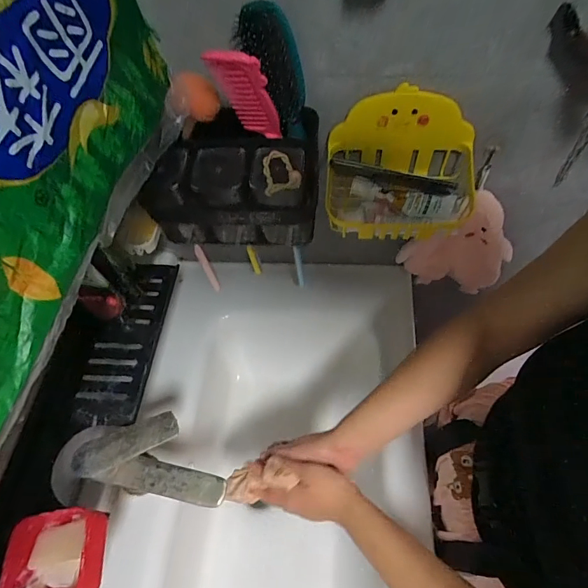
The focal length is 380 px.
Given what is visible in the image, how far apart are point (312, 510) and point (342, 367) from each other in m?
0.350

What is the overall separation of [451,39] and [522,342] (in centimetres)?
33.8

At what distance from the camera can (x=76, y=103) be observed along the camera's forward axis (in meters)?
0.292

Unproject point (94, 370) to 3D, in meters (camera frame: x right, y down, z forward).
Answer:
(-0.274, 0.107, 0.533)

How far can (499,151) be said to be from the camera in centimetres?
52.0

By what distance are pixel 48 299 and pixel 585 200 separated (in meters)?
0.689

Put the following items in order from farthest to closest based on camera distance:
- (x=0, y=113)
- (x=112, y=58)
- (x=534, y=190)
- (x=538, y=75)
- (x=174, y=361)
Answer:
(x=174, y=361) > (x=534, y=190) > (x=538, y=75) > (x=112, y=58) > (x=0, y=113)

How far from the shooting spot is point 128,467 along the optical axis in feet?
1.506

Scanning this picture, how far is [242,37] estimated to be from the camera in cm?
41.1

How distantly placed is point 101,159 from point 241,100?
0.170m

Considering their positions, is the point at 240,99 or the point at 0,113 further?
the point at 240,99

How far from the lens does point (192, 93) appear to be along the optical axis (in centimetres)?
43.6

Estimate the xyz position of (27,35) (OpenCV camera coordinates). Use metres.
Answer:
(-0.166, -0.160, 0.254)

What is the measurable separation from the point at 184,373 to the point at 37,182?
517 millimetres

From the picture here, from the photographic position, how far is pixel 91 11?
0.293m

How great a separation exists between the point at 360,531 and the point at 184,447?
1.128 ft

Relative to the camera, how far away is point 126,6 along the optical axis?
317 mm

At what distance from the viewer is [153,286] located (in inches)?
23.52

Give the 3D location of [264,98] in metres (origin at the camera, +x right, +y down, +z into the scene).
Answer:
(-0.030, -0.204, 0.413)

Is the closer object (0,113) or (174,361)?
(0,113)

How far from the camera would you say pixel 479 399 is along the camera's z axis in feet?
1.649

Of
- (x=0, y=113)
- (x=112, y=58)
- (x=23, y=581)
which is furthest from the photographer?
(x=23, y=581)
